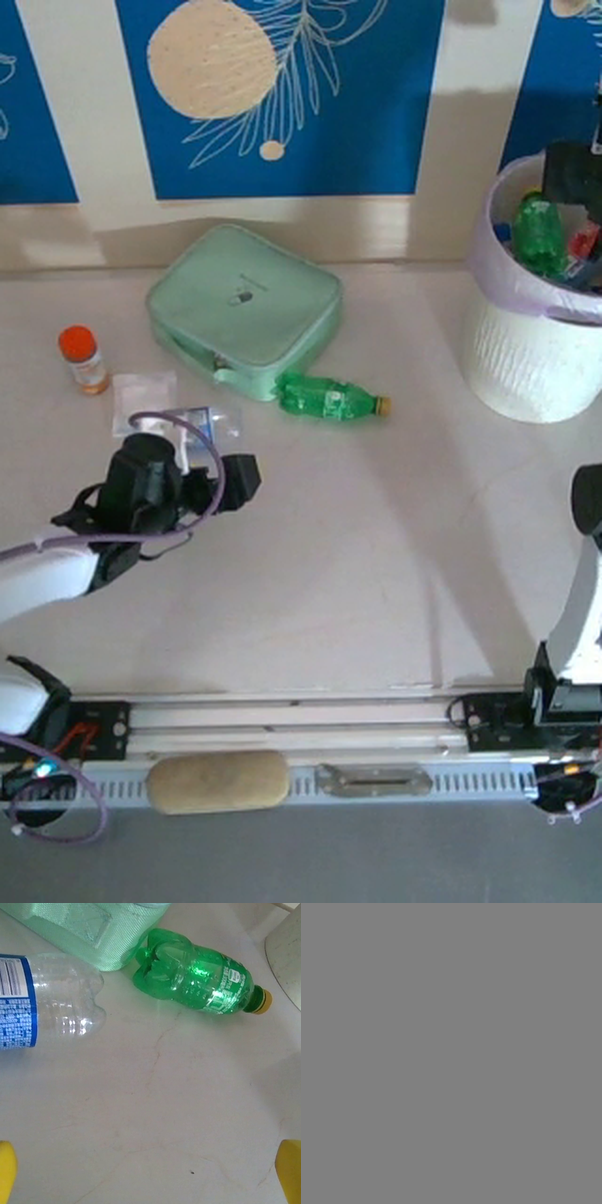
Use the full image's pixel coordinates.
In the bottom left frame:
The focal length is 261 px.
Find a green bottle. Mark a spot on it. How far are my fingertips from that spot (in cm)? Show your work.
Where the fingertips would meet: at (145, 1154), depth ≈ 9.4 cm
Green bottle: at (197, 972), depth ≈ 23.3 cm
Ahead = object depth − fingertip depth = 23.3 − 9.4 = 13.9 cm
Right of the fingertips ≈ 4.9 cm
Down from the fingertips ≈ -11.1 cm
Straight-line distance = √(ahead² + right² + down²) = √(13.9² + 4.9² + (-11.1)²) = 18.5 cm
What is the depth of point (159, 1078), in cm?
23.0
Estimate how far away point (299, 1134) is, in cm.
29.0
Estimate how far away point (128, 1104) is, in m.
0.205
